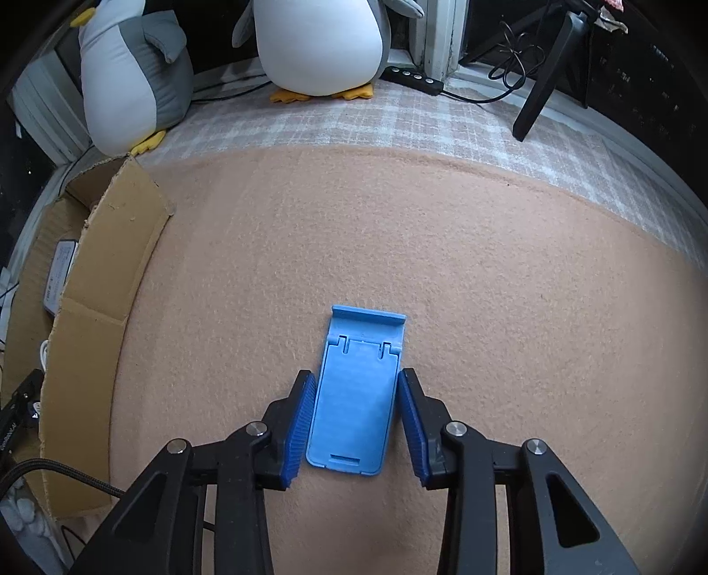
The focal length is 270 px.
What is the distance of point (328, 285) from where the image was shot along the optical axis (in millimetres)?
144

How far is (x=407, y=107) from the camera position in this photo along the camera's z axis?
20.0 centimetres

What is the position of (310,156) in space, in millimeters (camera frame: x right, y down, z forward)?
(-33, -111, 178)

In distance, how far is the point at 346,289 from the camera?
0.468 ft

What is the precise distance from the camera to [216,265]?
6.04 inches

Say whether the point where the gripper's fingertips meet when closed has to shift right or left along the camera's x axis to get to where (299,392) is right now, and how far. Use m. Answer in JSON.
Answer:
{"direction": "left", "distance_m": 0.022}

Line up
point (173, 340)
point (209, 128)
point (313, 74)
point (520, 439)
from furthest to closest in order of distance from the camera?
point (209, 128)
point (313, 74)
point (173, 340)
point (520, 439)

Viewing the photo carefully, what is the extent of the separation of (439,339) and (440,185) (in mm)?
103

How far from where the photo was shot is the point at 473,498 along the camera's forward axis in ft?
0.158

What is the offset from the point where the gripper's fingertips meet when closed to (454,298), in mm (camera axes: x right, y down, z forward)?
(51, -41, 8)

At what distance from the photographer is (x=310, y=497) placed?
11.0cm

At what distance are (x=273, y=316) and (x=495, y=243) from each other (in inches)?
5.34

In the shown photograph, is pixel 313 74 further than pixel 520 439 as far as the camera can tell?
Yes

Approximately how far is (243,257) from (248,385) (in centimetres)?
7.6

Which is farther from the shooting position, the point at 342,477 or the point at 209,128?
the point at 209,128

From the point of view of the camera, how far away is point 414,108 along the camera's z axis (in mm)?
200

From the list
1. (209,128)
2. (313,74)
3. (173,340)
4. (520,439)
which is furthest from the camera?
(209,128)

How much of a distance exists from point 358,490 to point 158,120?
1.326 feet

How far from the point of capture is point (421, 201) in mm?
159

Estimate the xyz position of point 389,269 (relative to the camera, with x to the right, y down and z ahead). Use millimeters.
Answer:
(18, -20, 145)

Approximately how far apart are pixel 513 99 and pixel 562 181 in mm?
142

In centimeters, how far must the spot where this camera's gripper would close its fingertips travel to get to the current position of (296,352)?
3.4

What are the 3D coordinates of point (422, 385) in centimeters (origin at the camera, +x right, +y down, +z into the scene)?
(3.2, 3.7, 12.5)

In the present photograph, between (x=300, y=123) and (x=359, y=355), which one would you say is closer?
(x=359, y=355)

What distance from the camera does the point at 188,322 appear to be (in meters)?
0.143

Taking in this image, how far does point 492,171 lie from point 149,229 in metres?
0.254

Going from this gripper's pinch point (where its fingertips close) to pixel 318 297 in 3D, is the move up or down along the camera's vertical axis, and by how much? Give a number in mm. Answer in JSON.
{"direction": "up", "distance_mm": 42}
